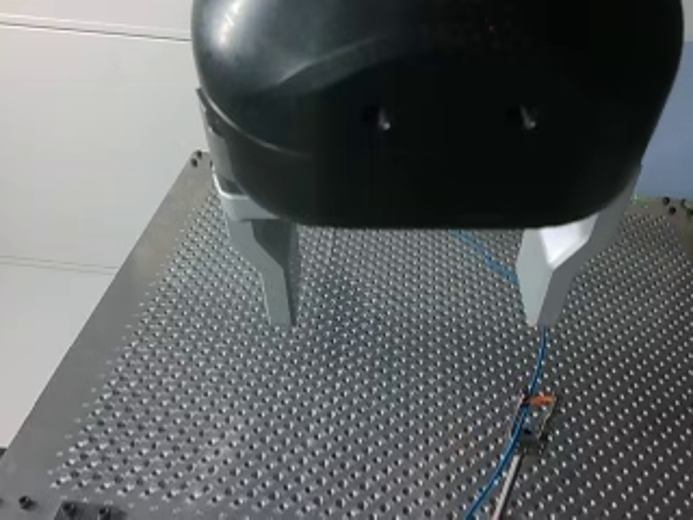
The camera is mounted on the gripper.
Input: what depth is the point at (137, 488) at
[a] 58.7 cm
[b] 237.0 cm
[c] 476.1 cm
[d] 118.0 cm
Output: a
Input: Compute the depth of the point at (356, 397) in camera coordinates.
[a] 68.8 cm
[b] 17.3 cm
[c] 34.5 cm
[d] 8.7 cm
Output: a
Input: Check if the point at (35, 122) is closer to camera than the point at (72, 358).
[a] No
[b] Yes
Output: a
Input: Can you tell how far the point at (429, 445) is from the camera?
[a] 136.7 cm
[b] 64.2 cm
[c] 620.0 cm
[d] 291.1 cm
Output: b
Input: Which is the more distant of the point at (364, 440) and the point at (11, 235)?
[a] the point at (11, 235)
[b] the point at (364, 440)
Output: a
